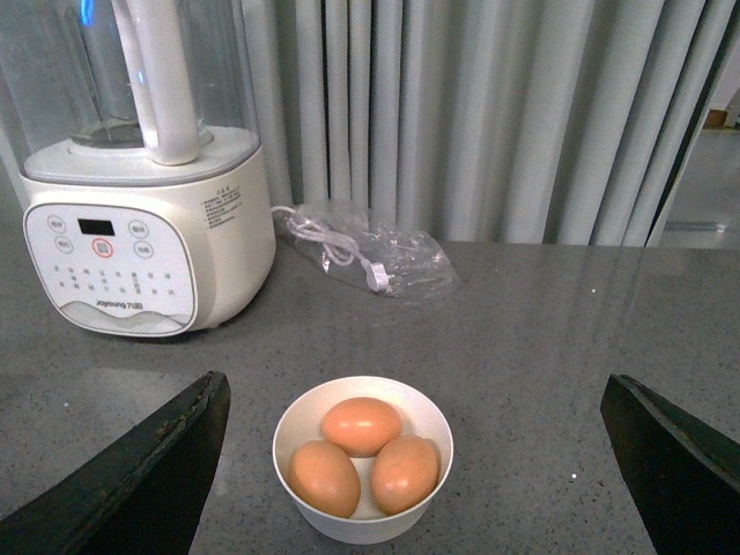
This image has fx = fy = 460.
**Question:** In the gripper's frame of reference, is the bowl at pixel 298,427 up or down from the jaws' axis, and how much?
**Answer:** 18.1 centimetres down

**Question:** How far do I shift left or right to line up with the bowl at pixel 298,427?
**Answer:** 5.9 centimetres left

